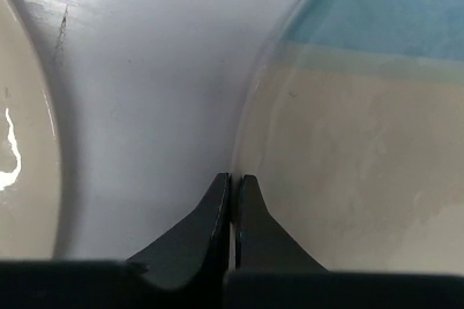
Input: In this image, how far are the gripper's fingertips from the plate at (439, 91)? Tell me briefly.
Output: Approximately 3.3 in.
